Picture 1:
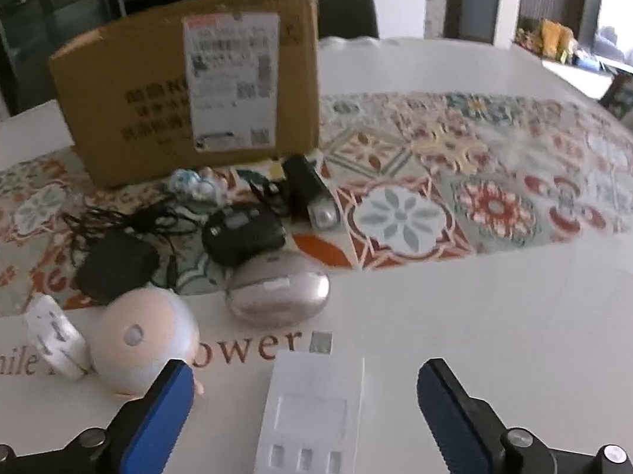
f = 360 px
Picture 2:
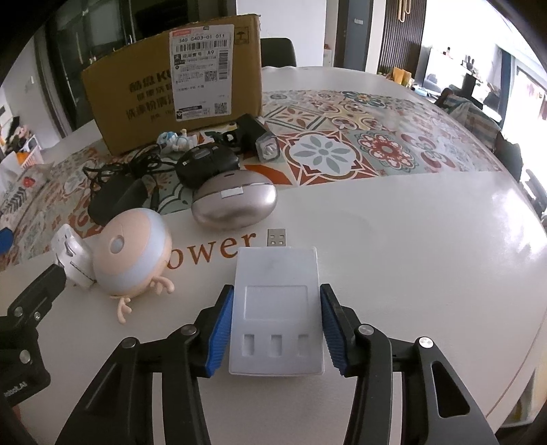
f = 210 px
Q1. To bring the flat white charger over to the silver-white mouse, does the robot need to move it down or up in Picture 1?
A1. Up.

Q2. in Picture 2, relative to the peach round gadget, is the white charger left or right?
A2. Right.

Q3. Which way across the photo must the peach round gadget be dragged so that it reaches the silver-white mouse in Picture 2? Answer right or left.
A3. Right.

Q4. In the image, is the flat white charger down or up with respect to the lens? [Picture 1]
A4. Down.

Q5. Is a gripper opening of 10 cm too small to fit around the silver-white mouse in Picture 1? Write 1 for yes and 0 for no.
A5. 0

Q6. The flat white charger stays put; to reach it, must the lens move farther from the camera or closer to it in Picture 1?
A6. Closer.

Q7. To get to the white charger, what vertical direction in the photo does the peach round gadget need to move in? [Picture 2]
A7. Down.

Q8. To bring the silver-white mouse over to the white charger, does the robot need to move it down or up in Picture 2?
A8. Down.

